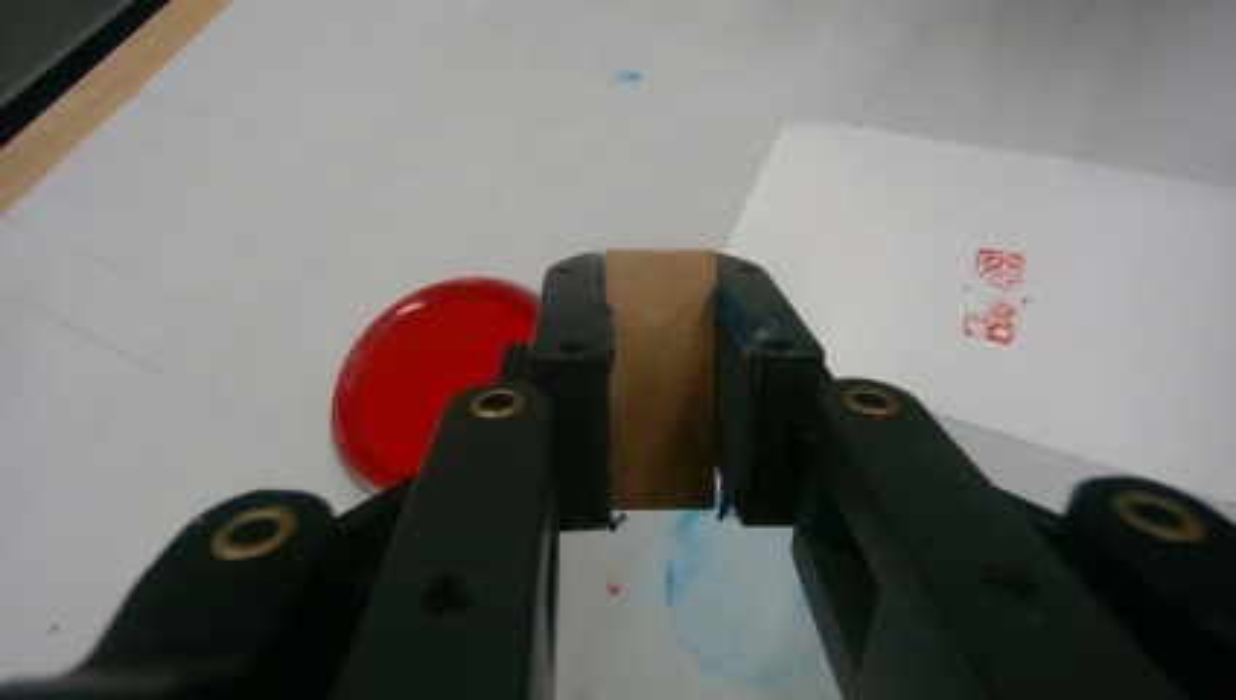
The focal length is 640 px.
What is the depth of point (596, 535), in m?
0.18
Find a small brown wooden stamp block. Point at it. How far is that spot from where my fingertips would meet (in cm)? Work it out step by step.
Where the fingertips would meet: pixel (646, 323), depth: about 10.8 cm
Small brown wooden stamp block: pixel (663, 395), depth: about 9.5 cm
Forward = object depth - fingertip depth = 9.5 - 10.8 = -1.3 cm
Right of the fingertips: about 0.2 cm
Down from the fingertips: about 1.1 cm
Total distance = sqrt(forward^2 + right^2 + down^2) = sqrt((-1.3)^2 + 0.2^2 + 1.1^2) = 1.7 cm
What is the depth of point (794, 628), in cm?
16.0
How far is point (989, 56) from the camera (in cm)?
23.9
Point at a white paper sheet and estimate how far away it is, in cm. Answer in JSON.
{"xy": [1050, 351], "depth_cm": 18.0}
